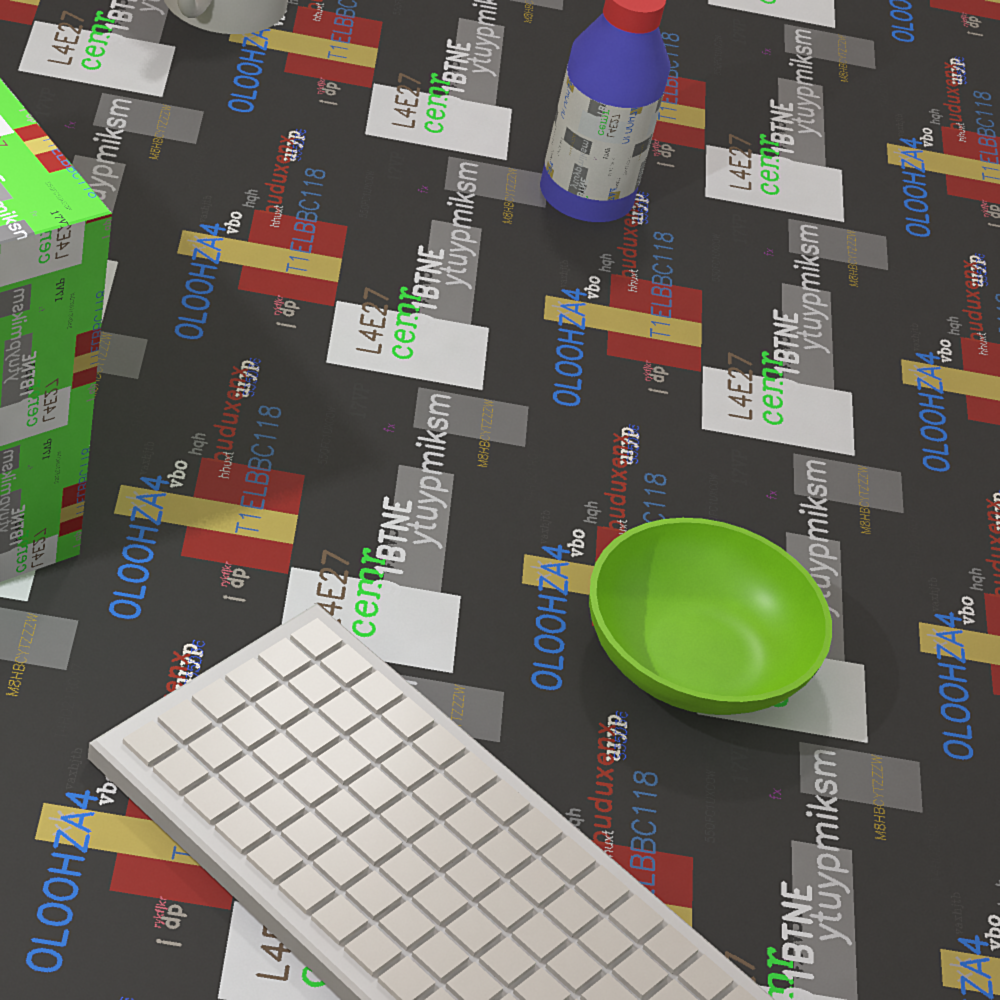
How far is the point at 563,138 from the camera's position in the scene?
1400 millimetres

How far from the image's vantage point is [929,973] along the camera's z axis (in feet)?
3.63

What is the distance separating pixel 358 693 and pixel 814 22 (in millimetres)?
643

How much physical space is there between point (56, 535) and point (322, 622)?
0.405 feet

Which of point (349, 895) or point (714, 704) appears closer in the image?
point (349, 895)

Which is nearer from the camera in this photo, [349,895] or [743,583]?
[349,895]

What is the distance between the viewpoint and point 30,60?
1438 mm

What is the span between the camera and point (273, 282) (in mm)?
1344

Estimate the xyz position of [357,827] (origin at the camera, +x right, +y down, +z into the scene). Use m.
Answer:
(-0.058, 0.134, 1.090)

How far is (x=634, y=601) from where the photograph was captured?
121.9 centimetres

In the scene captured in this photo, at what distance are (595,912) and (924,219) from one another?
1.811 feet

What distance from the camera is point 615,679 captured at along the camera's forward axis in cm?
119.3

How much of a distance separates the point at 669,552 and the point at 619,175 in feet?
0.86

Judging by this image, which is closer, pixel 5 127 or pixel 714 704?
pixel 5 127

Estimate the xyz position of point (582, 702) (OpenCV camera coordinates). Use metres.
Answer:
(0.037, 0.090, 1.179)

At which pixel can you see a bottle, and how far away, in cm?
[607,112], 137.5 cm

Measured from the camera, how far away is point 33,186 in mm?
1054

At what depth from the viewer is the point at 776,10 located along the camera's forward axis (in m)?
1.60
